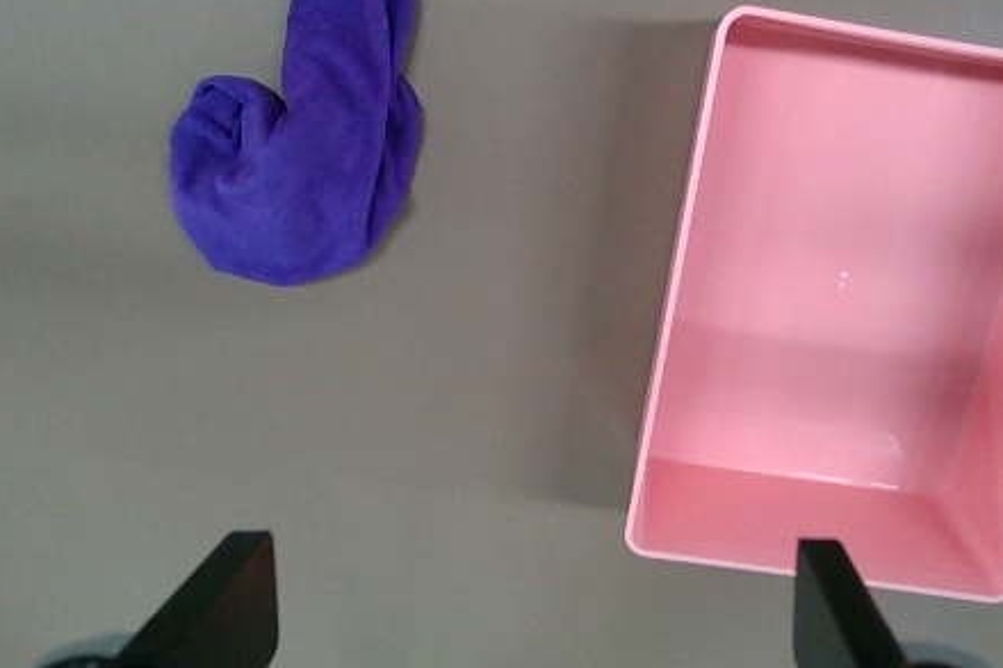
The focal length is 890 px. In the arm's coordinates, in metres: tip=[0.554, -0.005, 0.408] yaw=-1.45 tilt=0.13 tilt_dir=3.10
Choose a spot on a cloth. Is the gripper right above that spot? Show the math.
Cloth: at (306, 131)
Going straight down, the gripper lands at: (592, 168)
Error right in the image ≈ -0.168 m
Error up in the image ≈ 0.033 m
Image right, in the arm's axes = (cos(yaw), sin(yaw)) = (cos(-1.45), sin(-1.45)) = (0.121, -0.993)
Image up, in the arm's axes = (-sin(yaw), cos(yaw)) = (0.993, 0.121)
Move = error right * image right + error up * image up = -0.168 * (0.121, -0.993) + 0.033 * (0.993, 0.121) = (0.012, 0.171) m
Goal = tip + move = (0.554, -0.005) + (0.012, 0.171) = (0.566, 0.166) m
Length of the move = sqrt(0.012^2 + 0.171^2) = 0.171 m
Lined up (within 0.02 m)? 0.171 >= 0.02, so no
